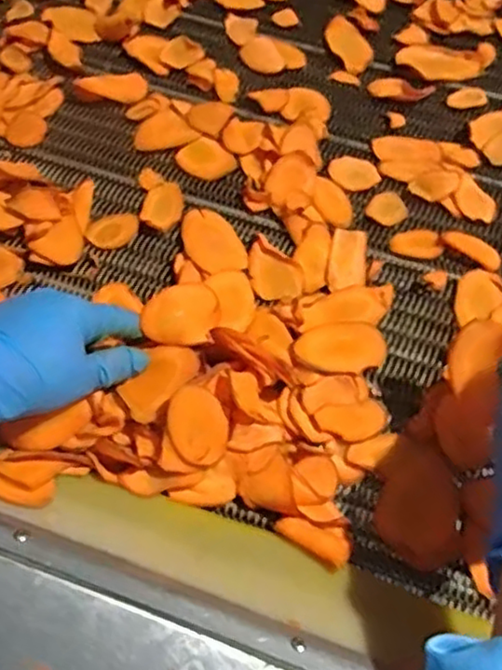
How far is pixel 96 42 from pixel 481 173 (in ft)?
1.275

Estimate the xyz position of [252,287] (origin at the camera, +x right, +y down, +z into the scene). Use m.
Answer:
(0.001, -0.037, 0.512)

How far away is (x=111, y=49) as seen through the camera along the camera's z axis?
2.115 feet

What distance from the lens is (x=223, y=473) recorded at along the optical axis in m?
0.439

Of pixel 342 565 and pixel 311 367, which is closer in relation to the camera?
pixel 342 565

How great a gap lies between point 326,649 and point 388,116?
0.467m

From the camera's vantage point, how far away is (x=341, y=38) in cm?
67.2

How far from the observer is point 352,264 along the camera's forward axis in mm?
526

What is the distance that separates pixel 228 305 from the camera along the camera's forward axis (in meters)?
0.480

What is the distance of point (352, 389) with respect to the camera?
0.470 metres

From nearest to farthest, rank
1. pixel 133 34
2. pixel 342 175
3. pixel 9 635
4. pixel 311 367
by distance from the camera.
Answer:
1. pixel 9 635
2. pixel 311 367
3. pixel 342 175
4. pixel 133 34

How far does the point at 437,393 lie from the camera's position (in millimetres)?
462

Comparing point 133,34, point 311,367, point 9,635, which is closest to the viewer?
point 9,635

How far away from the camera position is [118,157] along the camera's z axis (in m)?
0.577

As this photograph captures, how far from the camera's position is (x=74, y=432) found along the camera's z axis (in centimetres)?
41.3

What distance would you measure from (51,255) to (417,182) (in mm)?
313

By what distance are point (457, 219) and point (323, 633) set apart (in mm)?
359

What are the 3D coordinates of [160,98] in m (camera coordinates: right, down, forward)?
(-0.084, -0.220, 0.611)

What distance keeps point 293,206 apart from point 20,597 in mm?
354

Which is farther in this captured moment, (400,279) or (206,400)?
(400,279)

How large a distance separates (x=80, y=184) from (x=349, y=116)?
0.858 feet

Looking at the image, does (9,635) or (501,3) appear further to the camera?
(501,3)

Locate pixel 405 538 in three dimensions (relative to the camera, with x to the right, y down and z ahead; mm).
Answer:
(97, 129, 426)
